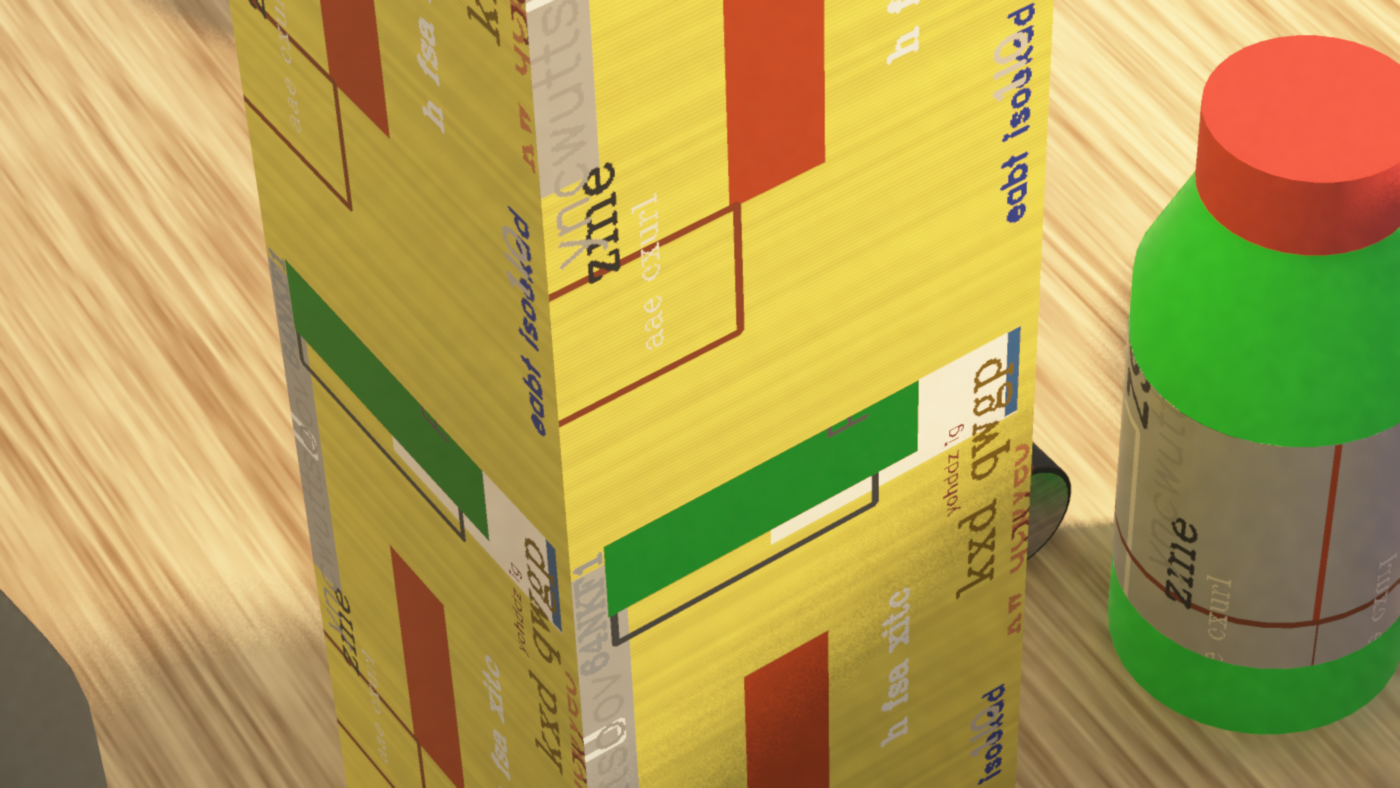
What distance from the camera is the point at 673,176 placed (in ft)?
1.28

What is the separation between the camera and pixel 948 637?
474mm

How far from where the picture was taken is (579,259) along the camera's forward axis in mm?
388

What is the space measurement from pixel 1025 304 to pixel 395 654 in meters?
0.10

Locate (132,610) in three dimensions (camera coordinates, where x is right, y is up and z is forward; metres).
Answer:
(-0.088, -0.033, 0.581)

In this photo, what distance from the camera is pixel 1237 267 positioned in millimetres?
504

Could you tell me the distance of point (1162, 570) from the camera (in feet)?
1.78

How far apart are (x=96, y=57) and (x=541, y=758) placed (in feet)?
0.85

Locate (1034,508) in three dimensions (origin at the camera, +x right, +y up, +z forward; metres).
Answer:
(0.051, -0.017, 0.574)

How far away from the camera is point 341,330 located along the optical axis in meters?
0.45

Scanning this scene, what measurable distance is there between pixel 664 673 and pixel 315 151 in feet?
0.24

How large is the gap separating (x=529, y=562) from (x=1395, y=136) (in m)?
0.14

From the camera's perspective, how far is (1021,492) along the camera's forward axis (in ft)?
1.52

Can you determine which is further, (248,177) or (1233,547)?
(248,177)

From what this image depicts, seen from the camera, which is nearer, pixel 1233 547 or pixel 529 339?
pixel 529 339

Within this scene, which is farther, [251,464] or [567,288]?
[251,464]

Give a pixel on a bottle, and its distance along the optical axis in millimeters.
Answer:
(1268,402), 509 millimeters

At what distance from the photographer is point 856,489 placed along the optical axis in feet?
1.45
